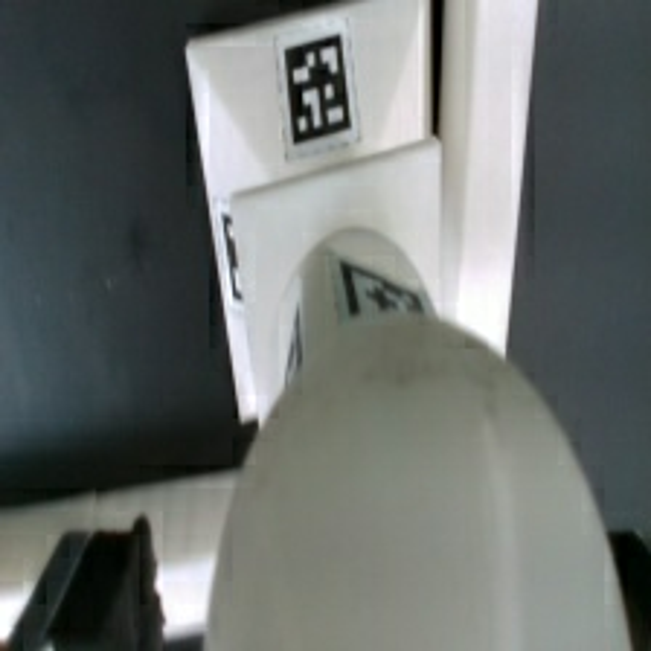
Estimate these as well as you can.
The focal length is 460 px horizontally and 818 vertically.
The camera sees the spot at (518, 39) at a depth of 15 cm.
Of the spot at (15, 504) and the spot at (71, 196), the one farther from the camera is the spot at (15, 504).
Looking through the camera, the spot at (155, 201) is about 18 cm away.
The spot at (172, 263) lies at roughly 18 cm from the camera.
